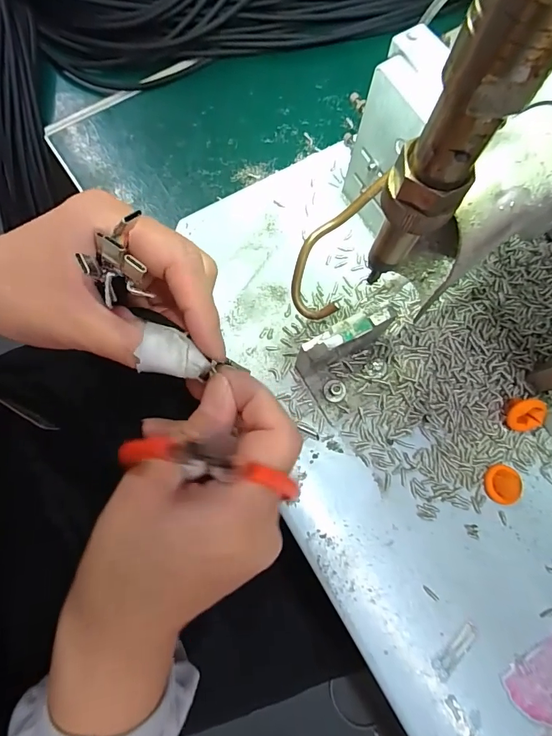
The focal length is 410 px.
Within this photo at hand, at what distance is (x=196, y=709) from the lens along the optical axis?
39.1 centimetres

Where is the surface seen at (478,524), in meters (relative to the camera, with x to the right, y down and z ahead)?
(0.107, 0.082, 0.218)

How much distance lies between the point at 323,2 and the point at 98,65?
0.555 ft

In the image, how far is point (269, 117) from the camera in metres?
0.295

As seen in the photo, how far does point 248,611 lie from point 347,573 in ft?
0.804

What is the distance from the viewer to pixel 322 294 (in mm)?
246

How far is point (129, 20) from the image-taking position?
28.5cm

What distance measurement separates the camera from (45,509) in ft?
0.981

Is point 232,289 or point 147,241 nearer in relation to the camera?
point 147,241

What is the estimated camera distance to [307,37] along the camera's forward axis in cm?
30.5

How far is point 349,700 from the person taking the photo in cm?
83.0

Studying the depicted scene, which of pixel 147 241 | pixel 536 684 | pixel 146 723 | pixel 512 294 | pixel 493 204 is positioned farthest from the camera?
pixel 512 294

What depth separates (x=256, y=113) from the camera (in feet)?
0.967

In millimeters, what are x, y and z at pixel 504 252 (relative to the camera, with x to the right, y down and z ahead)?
(141, -71, 256)

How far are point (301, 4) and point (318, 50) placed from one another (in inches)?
1.21

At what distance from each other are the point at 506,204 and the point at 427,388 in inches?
4.92

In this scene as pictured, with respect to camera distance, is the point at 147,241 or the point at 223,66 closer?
the point at 147,241

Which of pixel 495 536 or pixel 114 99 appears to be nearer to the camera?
pixel 495 536

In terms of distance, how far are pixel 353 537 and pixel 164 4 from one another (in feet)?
1.189

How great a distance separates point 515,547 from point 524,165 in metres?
0.187

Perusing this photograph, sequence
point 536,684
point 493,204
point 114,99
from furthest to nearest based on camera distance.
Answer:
point 114,99 > point 536,684 > point 493,204

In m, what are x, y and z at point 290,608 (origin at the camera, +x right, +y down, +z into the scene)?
(0.014, 0.237, 0.408)

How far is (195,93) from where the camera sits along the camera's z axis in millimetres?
295
